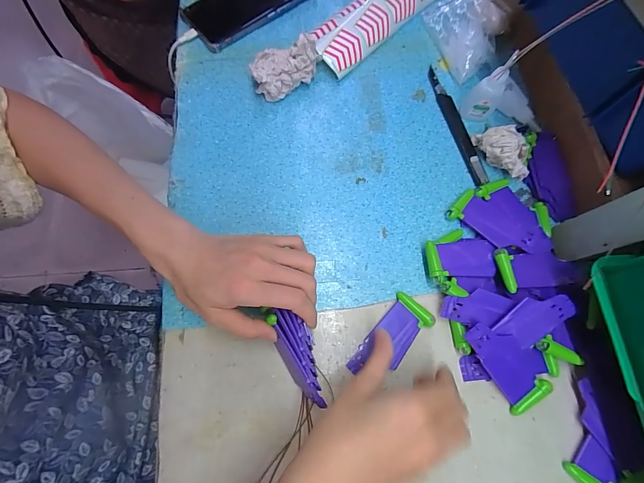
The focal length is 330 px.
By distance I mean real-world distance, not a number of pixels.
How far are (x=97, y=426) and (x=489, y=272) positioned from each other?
0.429 metres

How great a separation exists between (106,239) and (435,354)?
1.049 m

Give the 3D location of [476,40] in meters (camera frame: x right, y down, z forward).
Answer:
(0.184, -0.239, 0.387)

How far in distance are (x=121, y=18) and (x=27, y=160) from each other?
356mm

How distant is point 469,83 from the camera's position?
0.405 m

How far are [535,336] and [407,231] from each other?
0.500 feet

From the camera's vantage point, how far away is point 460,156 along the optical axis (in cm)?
37.4

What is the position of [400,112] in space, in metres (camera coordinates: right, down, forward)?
(0.095, -0.155, 0.391)

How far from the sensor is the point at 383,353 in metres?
0.264

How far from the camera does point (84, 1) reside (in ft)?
1.621

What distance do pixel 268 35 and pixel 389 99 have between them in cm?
17.5

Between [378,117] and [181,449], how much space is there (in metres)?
0.393

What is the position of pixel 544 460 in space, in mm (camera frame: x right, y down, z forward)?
(200, 197, 292)

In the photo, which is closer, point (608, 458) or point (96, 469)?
point (608, 458)

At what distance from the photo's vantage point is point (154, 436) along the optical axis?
0.419m

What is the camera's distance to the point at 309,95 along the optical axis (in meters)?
0.394

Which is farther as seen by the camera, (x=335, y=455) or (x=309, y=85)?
(x=309, y=85)

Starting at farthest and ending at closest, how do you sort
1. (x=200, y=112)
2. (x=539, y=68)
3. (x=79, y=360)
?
(x=539, y=68) → (x=200, y=112) → (x=79, y=360)

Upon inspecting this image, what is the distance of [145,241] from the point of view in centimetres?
27.4

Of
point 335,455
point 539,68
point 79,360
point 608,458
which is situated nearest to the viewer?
point 335,455

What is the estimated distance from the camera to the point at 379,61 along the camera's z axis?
0.409m

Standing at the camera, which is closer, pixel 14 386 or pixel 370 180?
pixel 14 386

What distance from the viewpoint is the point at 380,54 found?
0.412 meters
